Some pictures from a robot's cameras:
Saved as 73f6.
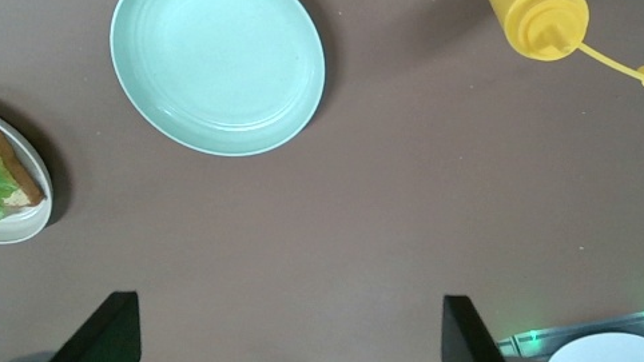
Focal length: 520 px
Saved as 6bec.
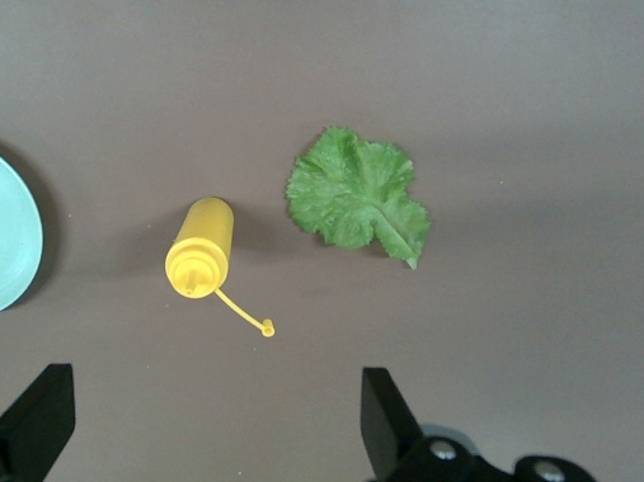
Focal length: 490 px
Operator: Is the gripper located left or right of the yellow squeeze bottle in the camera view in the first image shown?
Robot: left
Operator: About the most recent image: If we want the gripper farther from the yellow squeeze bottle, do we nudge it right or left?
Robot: right
